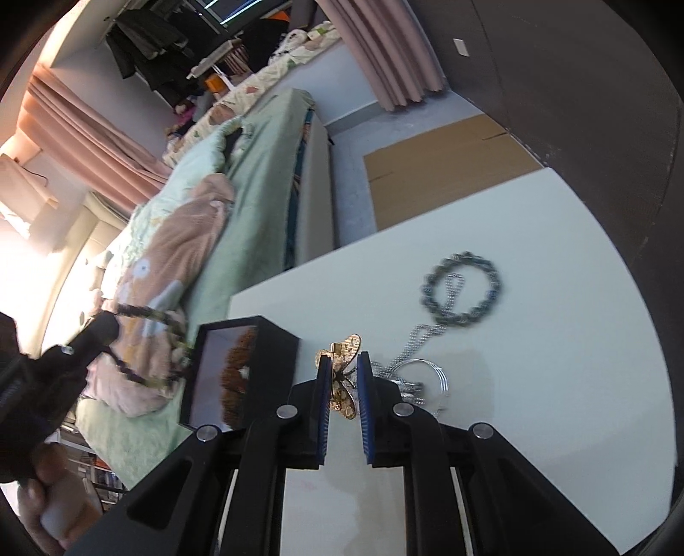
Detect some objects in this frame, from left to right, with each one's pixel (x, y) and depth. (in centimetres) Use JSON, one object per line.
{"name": "brown scrunchie", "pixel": [234, 385], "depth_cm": 18.8}
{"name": "black open box", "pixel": [271, 366], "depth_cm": 21.9}
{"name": "bed", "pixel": [281, 217], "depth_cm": 58.7}
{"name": "brown cardboard sheet", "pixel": [420, 174], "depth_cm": 94.7}
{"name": "silver chain necklace", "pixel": [443, 316], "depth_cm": 19.4}

